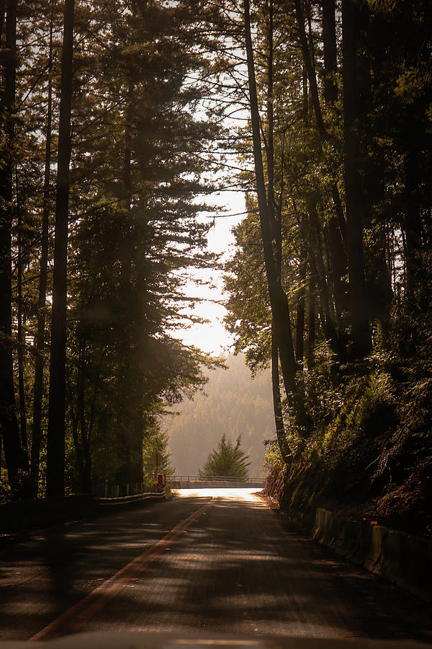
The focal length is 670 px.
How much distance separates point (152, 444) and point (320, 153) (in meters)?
33.8

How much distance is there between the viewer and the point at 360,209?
17.9 metres

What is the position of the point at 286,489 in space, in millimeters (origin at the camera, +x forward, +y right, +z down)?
(24000, 2544, 5902)

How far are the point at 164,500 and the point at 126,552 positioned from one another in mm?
29358

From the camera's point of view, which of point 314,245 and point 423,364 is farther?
point 314,245

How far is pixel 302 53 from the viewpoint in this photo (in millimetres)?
27500

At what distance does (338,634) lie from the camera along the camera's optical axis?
5391mm

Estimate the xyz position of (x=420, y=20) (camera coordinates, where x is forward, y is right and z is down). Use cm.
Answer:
(1168, 358, -530)

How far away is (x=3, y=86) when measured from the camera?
2345cm

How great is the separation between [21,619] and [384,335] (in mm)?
9969

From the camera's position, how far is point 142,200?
108 feet

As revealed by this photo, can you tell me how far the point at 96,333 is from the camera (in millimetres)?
26469

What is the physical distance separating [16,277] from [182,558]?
1792cm

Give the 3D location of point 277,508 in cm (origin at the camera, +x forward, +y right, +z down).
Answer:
(2578, 237, 706)

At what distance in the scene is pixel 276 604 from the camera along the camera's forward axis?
6.59 m

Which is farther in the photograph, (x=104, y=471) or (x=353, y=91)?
(x=104, y=471)

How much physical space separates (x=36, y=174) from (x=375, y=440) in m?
15.7

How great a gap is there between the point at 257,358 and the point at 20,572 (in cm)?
2888

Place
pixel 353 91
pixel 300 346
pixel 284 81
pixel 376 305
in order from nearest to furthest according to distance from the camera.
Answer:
pixel 353 91 < pixel 376 305 < pixel 284 81 < pixel 300 346

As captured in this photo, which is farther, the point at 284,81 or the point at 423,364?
the point at 284,81

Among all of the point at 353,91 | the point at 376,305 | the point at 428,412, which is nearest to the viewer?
the point at 428,412

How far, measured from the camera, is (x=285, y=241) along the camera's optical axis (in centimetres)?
3297

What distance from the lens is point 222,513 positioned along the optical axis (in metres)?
21.3
